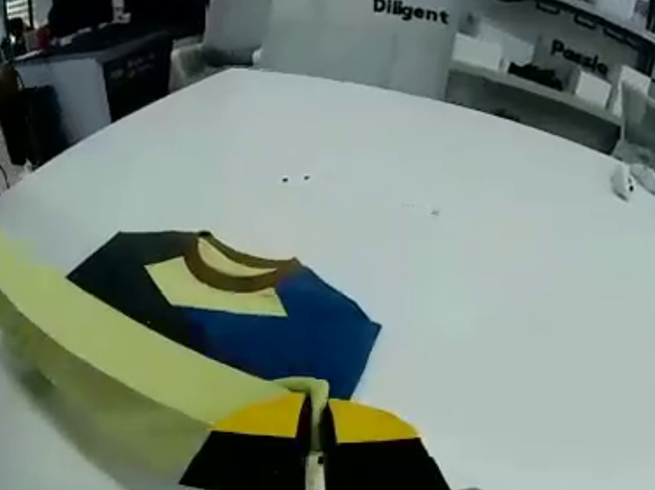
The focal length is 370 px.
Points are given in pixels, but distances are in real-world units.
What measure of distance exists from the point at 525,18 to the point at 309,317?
2.59 meters

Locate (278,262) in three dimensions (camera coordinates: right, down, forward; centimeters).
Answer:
(-5.4, 2.0, 40.7)

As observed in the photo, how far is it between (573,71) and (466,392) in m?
2.39

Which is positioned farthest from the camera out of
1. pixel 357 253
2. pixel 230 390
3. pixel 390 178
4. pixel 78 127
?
pixel 78 127

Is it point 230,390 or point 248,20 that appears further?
point 248,20

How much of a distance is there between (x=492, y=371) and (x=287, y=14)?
249.6 centimetres

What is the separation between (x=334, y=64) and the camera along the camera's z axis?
1.08 m

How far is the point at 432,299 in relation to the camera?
38.7 cm

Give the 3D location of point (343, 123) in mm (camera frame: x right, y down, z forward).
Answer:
(35, -252, 742)

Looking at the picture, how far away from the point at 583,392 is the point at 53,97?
2.79m

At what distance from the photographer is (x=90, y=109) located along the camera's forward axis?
1813mm

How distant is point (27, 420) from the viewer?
0.722ft

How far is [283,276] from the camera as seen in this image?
1.279 ft

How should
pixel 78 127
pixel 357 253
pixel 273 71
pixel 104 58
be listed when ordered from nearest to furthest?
pixel 357 253, pixel 273 71, pixel 104 58, pixel 78 127

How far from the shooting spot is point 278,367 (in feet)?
1.00

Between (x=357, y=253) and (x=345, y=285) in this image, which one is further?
(x=357, y=253)

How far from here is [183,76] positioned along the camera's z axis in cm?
203.0

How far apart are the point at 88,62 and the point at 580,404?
7.963 ft

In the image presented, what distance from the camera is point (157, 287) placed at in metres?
0.36

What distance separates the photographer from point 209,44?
2113 millimetres

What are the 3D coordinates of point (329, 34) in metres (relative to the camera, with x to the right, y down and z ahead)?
(0.012, -0.665, 1.037)

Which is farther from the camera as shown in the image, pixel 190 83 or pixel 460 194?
pixel 190 83

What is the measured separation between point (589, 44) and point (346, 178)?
252.1 cm
